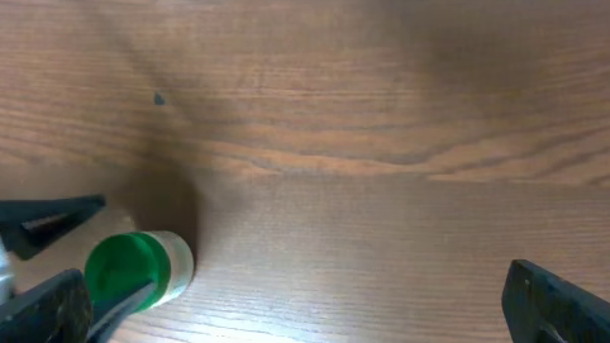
Distance between end-effector fingertips and the green lid at (128, 261)?
A. 10.4 inches B. 78.3 inches C. 40.0 inches D. 20.4 inches
-> A
